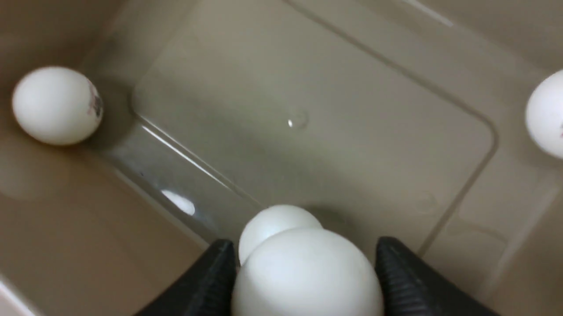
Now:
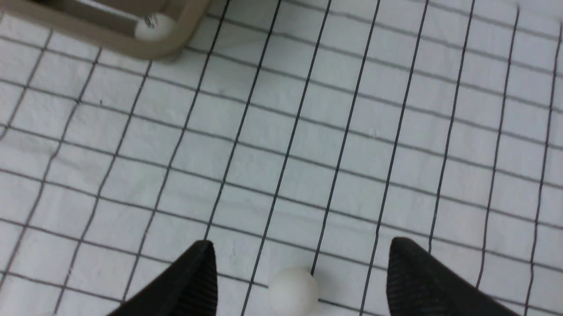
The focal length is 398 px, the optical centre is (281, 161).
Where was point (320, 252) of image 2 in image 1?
out of view
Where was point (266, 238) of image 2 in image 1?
out of view
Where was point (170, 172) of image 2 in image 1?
out of view
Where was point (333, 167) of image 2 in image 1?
out of view
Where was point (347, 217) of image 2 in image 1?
out of view
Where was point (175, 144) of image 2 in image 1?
out of view
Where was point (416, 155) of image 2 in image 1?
out of view
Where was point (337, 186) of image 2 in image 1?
out of view
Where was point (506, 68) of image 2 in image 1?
out of view
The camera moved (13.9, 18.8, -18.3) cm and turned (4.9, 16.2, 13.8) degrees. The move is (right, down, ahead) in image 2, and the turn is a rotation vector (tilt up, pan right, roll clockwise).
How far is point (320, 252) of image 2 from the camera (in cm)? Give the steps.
Match in image 1: out of view, so can't triangulate
Depth ≈ 35.8 cm
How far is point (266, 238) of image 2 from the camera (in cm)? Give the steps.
Match in image 1: out of view, so can't triangulate
Depth ≈ 35.5 cm
